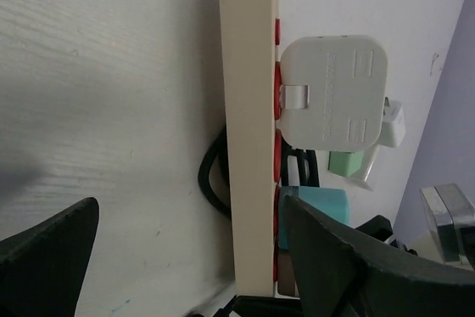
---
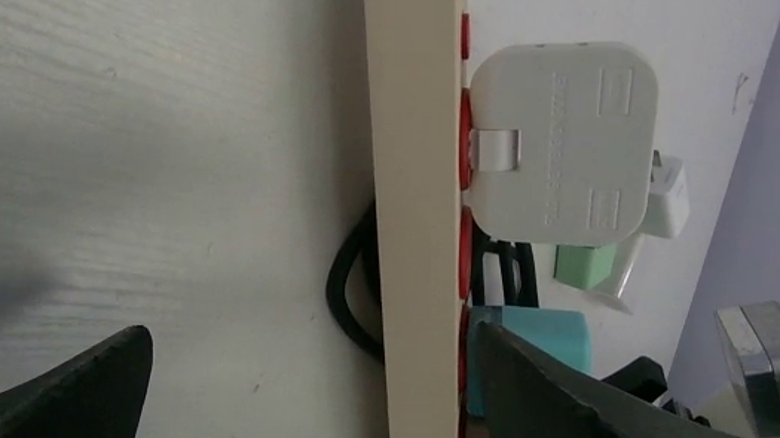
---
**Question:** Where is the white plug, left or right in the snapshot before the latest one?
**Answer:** right

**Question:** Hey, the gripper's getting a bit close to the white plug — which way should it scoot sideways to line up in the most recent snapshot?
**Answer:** right

